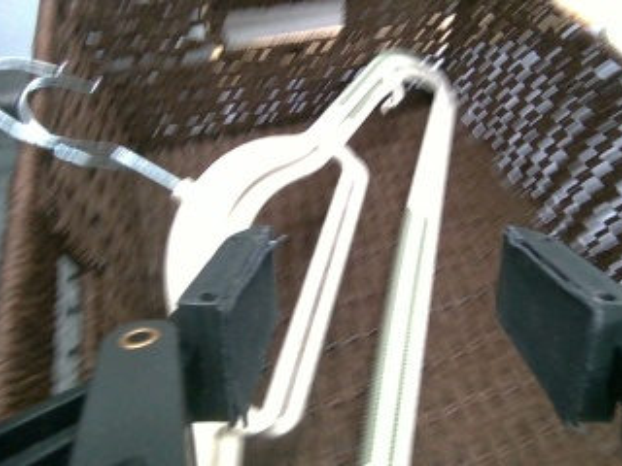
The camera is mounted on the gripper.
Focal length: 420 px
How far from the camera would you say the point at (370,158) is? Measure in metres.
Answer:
0.305 meters.
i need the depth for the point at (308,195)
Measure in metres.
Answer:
0.286 meters.
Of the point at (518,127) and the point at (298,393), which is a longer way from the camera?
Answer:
The point at (518,127).
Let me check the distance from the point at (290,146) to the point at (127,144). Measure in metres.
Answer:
0.127 meters.
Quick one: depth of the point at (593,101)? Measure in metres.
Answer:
0.208 meters.
